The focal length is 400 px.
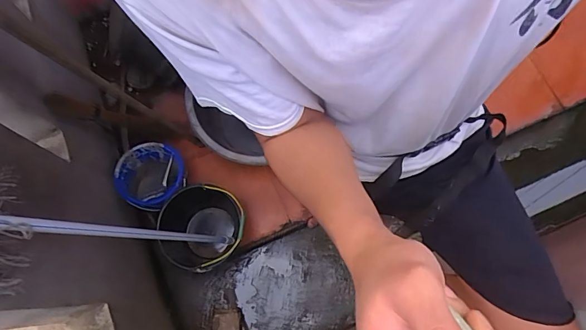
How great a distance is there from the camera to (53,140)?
1.129 m

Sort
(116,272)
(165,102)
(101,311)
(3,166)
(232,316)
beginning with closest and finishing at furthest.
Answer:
(3,166) → (101,311) → (116,272) → (232,316) → (165,102)

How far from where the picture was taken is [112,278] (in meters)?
1.084

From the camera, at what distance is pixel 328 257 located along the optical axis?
5.045 feet

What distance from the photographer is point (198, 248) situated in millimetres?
1516

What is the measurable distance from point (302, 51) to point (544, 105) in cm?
178.5

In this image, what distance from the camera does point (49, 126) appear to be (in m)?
1.076

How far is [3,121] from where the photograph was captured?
84.0 cm

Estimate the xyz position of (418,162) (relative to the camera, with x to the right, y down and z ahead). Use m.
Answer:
(0.193, -0.004, 0.620)

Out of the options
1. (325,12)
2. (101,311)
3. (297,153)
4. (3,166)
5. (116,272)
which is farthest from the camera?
(116,272)

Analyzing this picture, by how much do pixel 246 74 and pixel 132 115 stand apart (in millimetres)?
1474

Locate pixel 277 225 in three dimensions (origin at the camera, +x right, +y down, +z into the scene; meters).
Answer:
(-0.062, 0.237, 1.579)

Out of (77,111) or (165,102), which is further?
(165,102)

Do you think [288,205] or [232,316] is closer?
[232,316]

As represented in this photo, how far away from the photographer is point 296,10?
0.915 ft

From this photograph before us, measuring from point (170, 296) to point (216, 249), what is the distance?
0.241 m

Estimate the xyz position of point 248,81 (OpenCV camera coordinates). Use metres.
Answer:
(-0.038, -0.072, 0.345)

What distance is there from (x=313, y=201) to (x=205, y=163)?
1.331 m

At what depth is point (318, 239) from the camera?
5.071 feet

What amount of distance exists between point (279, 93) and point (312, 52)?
75mm

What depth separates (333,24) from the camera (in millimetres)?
287

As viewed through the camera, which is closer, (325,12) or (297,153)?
(325,12)

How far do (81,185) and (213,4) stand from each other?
3.590 feet
